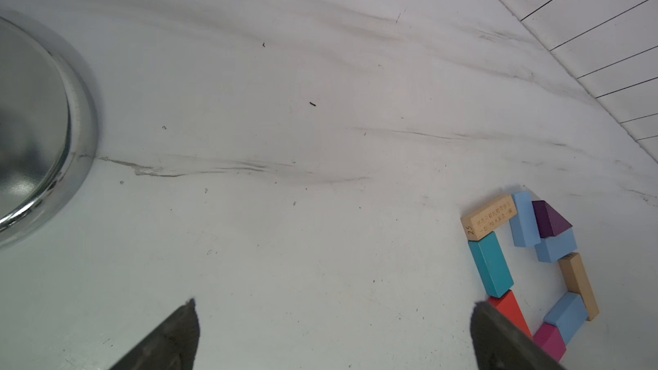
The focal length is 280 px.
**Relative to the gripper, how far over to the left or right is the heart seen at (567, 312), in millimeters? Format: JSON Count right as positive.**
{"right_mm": 298}

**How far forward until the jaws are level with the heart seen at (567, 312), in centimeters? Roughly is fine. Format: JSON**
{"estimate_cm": 16}

